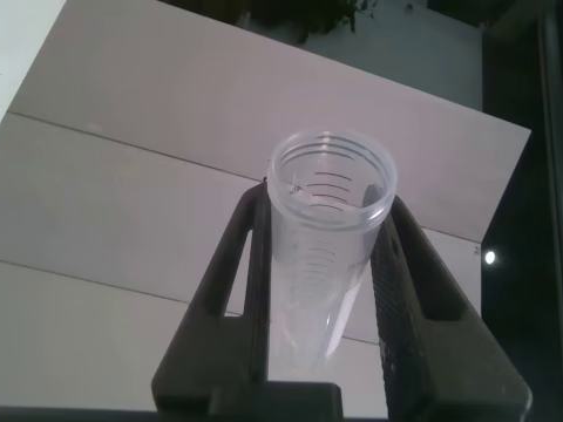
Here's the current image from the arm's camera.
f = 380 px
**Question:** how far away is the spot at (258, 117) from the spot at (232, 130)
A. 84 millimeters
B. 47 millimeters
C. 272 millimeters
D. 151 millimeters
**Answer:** A

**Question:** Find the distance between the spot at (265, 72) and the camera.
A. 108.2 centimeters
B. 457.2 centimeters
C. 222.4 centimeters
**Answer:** A

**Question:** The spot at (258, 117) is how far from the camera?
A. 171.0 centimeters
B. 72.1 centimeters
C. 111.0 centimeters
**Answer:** C

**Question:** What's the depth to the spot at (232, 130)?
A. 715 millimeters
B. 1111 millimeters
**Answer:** B

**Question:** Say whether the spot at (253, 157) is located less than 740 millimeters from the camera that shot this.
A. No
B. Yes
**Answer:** A

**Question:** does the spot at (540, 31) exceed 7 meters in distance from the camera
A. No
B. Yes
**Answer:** A

